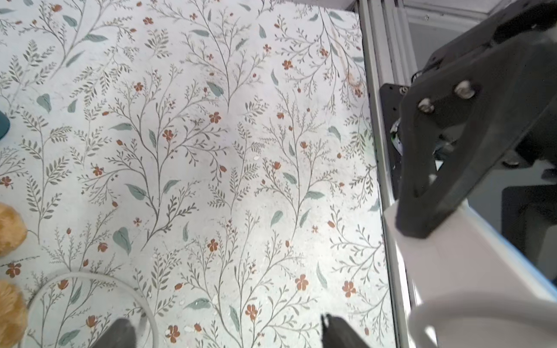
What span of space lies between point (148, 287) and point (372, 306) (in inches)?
11.08

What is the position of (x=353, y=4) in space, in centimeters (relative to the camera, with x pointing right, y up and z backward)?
(14.7, 32.8, -61.7)

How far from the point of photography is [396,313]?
400 mm

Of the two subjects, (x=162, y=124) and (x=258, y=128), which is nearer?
(x=162, y=124)

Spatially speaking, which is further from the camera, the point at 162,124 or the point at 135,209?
the point at 162,124

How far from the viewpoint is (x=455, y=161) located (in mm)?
124

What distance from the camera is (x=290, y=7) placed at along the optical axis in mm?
542

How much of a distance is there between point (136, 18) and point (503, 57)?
0.506 meters

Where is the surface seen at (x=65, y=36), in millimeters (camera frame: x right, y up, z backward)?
(-337, 205, -411)

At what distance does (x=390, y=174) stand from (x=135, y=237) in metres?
0.374

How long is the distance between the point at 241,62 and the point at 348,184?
249 mm

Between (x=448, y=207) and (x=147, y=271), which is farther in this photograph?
(x=147, y=271)

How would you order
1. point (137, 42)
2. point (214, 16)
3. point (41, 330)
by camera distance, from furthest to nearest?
point (214, 16) → point (137, 42) → point (41, 330)

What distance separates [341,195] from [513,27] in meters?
0.319

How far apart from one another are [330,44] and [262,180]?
28.2 centimetres

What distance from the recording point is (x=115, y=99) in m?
0.398

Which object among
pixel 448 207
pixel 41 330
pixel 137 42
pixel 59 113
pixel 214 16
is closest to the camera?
pixel 448 207

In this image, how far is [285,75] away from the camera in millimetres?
488

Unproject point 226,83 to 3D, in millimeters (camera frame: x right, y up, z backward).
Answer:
(-86, 136, -454)

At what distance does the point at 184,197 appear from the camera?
14.89 inches

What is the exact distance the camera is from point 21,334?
0.268m

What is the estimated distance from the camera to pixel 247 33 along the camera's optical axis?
49.5cm

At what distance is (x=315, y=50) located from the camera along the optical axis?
20.54 inches
